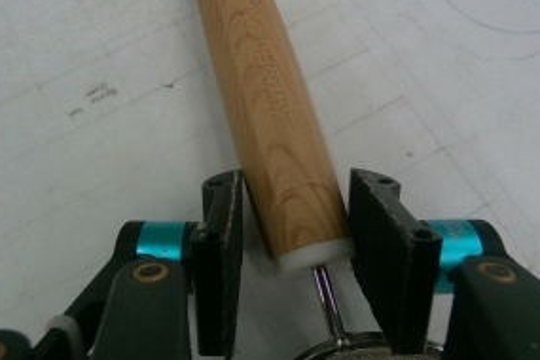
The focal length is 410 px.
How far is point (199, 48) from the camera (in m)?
0.127
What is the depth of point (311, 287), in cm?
10.5
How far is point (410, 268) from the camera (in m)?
0.067
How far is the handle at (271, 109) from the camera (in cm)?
10.7
